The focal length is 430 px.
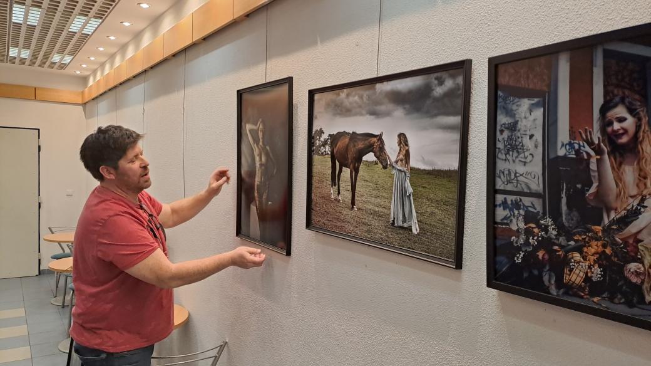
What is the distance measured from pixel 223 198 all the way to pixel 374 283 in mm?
1412

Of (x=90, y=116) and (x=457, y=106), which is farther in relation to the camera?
(x=90, y=116)

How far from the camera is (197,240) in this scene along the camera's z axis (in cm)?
310

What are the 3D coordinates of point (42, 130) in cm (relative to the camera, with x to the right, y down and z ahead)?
(-457, -86, 700)

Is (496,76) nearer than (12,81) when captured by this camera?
Yes

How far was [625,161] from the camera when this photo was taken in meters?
0.90

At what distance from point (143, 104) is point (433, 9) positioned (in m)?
3.50

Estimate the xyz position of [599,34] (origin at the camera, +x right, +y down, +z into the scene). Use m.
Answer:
(0.59, -0.32, 0.93)

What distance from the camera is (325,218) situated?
183cm

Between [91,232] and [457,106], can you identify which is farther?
[91,232]

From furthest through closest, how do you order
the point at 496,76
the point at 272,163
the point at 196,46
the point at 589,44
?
the point at 196,46, the point at 272,163, the point at 496,76, the point at 589,44

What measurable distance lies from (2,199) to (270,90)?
21.3ft

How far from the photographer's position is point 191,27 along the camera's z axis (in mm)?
3010

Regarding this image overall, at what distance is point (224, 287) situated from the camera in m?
2.71

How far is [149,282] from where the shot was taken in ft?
5.72

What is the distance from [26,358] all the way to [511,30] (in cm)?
486

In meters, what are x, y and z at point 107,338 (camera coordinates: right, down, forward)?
(-0.93, 0.66, 1.84)

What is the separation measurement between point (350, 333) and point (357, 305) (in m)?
0.12

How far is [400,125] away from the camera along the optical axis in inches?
57.1

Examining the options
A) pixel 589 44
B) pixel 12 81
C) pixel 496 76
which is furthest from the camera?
pixel 12 81

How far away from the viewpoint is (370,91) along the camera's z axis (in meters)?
1.58

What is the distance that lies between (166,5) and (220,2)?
1360mm

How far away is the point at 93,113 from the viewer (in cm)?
670
